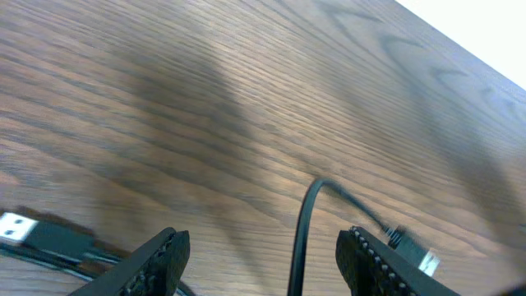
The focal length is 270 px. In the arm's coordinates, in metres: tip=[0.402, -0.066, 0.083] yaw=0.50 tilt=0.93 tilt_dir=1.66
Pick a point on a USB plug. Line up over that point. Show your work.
USB plug: pixel (18, 225)
Going straight down, the gripper lands at: (195, 245)
Gap right in the picture: about -0.089 m
Gap up in the picture: about 0.006 m
Picture right, in the arm's axes = (cos(yaw), sin(yaw)) = (cos(0.50), sin(0.50)) = (0.878, 0.479)
Picture up, in the arm's axes = (-sin(yaw), cos(yaw)) = (-0.479, 0.878)
Move = gap right * picture right + gap up * picture up = -0.089 * (0.878, 0.479) + 0.006 * (-0.479, 0.878) = (-0.081, -0.037) m
Goal = tip + move = (0.402, -0.066) + (-0.081, -0.037) = (0.321, -0.103) m
Length of the move = sqrt((-0.081)^2 + (-0.037)^2) = 0.089 m
Lined up before the move (within 0.02 m)? 0.089 >= 0.02, so no
